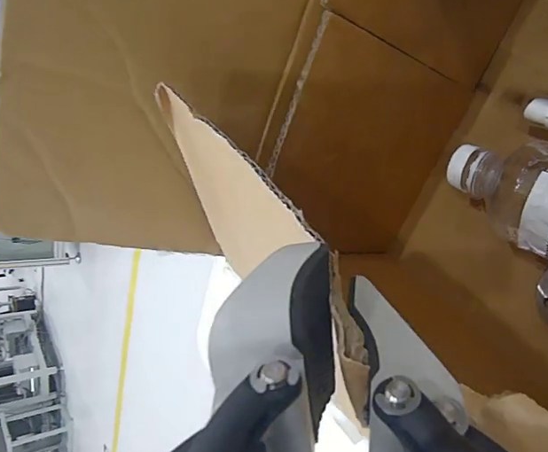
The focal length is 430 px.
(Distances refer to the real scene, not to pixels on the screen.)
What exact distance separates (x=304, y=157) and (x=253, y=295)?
0.19 metres

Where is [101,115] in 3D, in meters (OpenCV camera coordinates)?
(-0.081, -0.051, 0.221)

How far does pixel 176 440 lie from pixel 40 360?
2766 mm

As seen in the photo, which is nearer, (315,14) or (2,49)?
(2,49)

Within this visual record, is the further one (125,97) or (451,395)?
(125,97)

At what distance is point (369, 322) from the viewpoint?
10.5 centimetres

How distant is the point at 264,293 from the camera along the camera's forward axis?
0.10 metres

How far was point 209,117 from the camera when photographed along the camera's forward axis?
24.1 centimetres

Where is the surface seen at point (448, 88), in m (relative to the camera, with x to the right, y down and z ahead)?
(0.123, -0.098, 0.297)

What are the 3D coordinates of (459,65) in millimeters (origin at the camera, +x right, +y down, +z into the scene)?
(128, -112, 291)

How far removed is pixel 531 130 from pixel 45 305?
529.3 centimetres

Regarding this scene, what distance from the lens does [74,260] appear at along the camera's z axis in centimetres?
353.7

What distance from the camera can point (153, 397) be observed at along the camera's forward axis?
8.476ft

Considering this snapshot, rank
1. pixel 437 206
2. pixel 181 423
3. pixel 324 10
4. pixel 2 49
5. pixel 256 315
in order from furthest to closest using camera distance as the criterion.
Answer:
pixel 181 423 → pixel 437 206 → pixel 324 10 → pixel 2 49 → pixel 256 315

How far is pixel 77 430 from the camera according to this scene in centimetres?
416.0

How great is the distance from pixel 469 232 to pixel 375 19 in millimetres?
169

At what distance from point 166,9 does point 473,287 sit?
26.8 centimetres

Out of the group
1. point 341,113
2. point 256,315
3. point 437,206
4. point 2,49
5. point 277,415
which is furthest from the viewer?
point 437,206

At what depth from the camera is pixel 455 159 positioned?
11.79 inches

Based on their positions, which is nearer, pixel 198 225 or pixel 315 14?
pixel 315 14

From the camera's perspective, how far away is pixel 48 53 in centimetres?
20.0

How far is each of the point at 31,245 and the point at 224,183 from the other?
12.135 feet

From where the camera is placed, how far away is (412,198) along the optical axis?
0.35 metres
